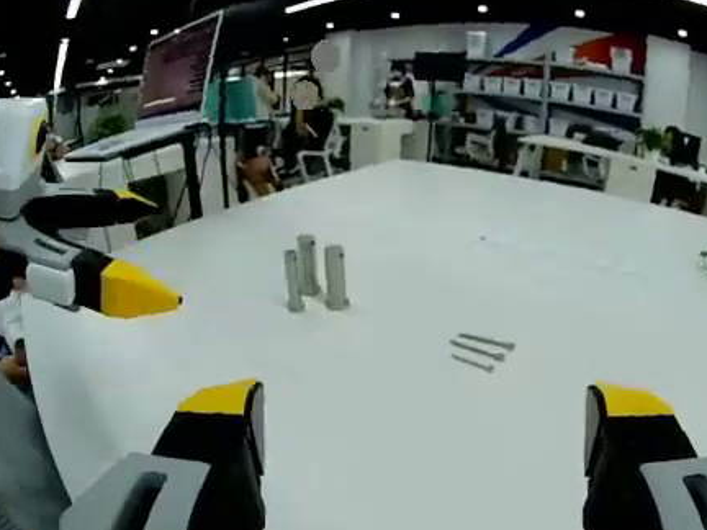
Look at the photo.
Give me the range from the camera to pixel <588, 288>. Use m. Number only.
0.366

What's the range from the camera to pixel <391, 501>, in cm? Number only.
16.2

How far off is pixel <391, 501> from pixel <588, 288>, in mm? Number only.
359

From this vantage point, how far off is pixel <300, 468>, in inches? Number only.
7.2

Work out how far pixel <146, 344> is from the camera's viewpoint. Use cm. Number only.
27.1

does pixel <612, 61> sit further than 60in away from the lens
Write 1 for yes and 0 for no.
1

